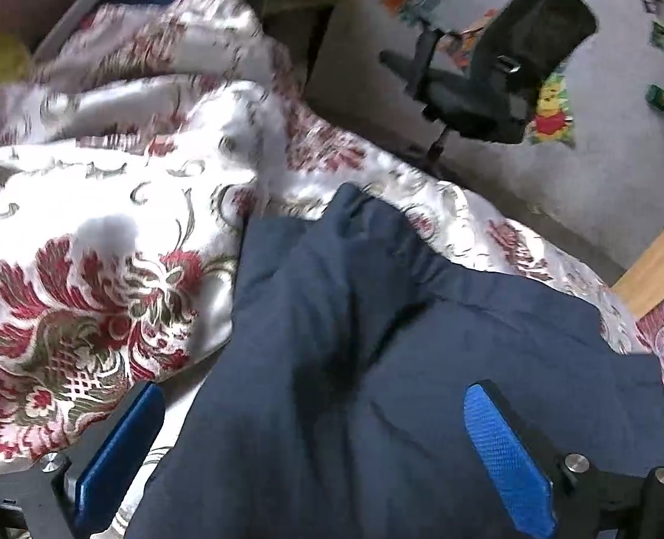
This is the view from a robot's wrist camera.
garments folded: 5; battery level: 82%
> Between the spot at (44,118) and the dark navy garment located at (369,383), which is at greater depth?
The spot at (44,118).
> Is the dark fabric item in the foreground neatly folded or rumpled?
The dark fabric item is rumpled, with visible creases.
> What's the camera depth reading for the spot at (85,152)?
Around 267mm.
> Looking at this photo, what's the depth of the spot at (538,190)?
Around 1896mm.
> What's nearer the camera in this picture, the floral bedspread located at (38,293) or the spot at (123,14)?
The floral bedspread located at (38,293).
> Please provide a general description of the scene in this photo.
A dark navy garment lies on a pale fabric with a red and green floral pattern, viewed from above between two gripper fingers with blue pads. In the background, a black office chair stands near a plain grey wall with a few colourful decorations.
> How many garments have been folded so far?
5 garments
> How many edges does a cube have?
A cube has twelve edges.
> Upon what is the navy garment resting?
On the floral fabric
